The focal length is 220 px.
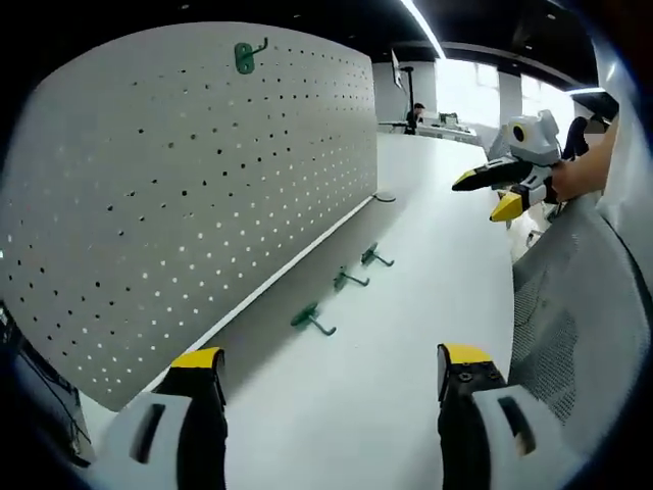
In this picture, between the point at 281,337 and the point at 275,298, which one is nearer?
the point at 281,337

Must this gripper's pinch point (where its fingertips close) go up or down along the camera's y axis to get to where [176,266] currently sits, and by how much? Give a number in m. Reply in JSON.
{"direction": "up", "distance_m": 0.032}

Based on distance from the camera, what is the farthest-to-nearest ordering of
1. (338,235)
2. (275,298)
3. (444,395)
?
(338,235), (275,298), (444,395)

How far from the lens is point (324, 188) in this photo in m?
0.368

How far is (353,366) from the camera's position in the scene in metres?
0.206

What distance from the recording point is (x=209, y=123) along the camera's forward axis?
0.557 feet

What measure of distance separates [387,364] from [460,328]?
107 millimetres

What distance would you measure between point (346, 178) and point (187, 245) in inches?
12.58

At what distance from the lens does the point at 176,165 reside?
0.159m

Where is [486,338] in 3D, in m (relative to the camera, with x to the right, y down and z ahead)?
(0.196, 0.110, 0.199)

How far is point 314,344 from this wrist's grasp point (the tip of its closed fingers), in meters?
0.126

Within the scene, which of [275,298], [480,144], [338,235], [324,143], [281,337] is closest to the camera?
[281,337]

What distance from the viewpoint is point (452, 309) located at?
245 millimetres

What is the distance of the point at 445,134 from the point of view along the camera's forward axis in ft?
8.719

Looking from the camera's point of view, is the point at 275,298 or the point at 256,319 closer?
the point at 256,319

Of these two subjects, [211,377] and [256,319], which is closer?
[211,377]

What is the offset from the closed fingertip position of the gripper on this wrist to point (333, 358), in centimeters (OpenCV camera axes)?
(0.7, 7.0, 9.3)

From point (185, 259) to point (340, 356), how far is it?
201 millimetres

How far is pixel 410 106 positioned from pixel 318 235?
206.3 centimetres

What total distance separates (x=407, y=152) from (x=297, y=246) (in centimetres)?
94.5

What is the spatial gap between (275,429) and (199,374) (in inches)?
5.77

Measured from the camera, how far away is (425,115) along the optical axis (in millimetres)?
3105

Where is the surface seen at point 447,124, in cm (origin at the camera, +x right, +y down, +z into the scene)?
(203.1, -215.0, 283.0)

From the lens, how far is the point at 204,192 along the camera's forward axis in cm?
19.6

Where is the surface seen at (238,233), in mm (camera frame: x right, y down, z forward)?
(-111, -20, 249)

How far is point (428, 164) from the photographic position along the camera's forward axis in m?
0.794

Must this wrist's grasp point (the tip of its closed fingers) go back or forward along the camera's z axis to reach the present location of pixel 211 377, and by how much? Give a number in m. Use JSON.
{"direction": "back", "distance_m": 0.053}
